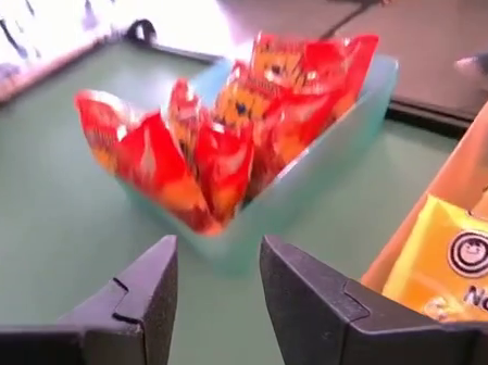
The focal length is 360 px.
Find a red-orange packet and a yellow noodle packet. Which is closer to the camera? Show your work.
Red-orange packet: at (225, 145), depth: about 29.7 cm
Yellow noodle packet: at (467, 272), depth: about 16.4 cm
Depths: 16.4 < 29.7
Answer: yellow noodle packet
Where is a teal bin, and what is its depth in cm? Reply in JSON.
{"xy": [228, 250], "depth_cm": 28.3}
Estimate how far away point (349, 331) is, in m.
0.060
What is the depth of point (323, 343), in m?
0.069
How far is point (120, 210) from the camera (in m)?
0.372
